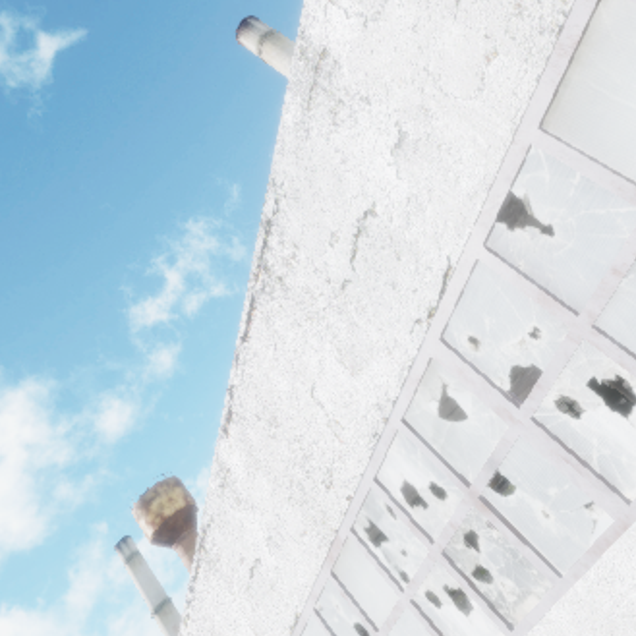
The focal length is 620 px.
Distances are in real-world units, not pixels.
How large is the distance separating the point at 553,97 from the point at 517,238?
8853 mm

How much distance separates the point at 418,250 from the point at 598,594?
12.1ft

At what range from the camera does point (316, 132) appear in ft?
22.2

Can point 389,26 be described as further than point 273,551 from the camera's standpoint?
No

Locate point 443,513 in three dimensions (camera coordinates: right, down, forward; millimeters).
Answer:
(4917, 7153, 25217)

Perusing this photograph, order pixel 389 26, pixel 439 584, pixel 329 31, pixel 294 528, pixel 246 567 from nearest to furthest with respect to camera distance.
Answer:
1. pixel 389 26
2. pixel 329 31
3. pixel 294 528
4. pixel 246 567
5. pixel 439 584

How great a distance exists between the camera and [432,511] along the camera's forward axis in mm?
25174

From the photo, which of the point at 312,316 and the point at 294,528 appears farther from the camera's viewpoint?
the point at 294,528

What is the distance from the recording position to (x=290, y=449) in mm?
9881

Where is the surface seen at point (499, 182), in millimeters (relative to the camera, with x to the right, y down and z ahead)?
(1638, -1226, 5323)

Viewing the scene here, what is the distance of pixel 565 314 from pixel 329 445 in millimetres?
4477

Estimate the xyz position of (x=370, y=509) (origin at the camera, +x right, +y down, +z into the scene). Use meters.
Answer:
(1.67, 5.52, 19.98)

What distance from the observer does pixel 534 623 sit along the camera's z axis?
732 cm

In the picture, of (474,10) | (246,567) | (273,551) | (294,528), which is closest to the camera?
(474,10)

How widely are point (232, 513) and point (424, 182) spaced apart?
8481 millimetres

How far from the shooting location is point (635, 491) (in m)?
16.8

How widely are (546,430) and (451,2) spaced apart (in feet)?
13.4

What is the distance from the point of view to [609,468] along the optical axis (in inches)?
686

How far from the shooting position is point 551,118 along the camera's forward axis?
10.2 m

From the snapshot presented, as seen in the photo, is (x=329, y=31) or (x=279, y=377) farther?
(x=279, y=377)

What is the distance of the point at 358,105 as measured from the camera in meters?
6.13

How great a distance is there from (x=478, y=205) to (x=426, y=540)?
4.57 metres

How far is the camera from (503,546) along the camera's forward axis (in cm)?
1722
